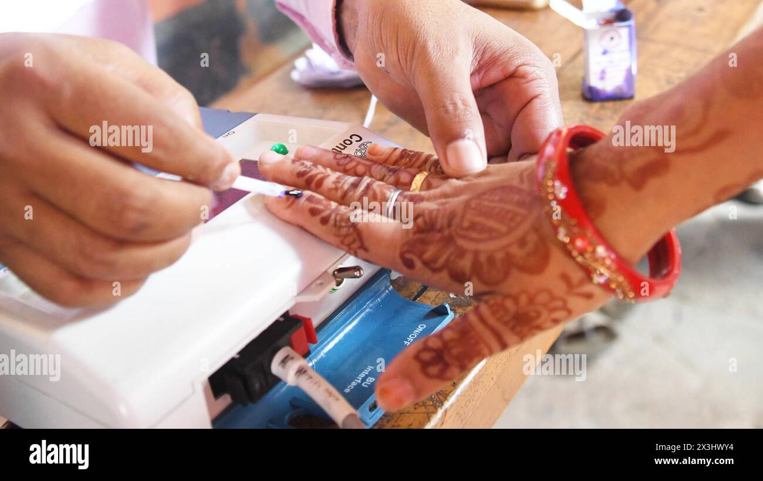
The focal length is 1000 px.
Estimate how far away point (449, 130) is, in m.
0.432
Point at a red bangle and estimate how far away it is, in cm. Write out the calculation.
Position in the image: (587, 231)
Endpoints: (541, 148), (651, 297)
Apparent span = √((651 - 541)² + (297 - 148)²) = 185 px
Real span ≈ 6.8 cm
Depth = focal length · real span / apparent span = 1000 · 6.8 / 185 = 36.8 cm
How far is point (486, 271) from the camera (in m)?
0.385
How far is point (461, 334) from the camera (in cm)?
37.8
